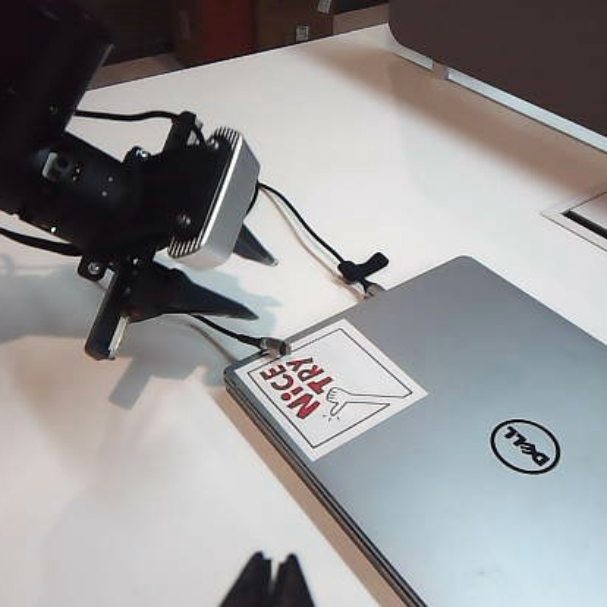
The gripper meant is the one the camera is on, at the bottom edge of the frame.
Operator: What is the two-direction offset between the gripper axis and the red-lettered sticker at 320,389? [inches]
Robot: left 0.4 in, down 7.0 in
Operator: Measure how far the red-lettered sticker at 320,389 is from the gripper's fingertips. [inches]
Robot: about 13.0 in
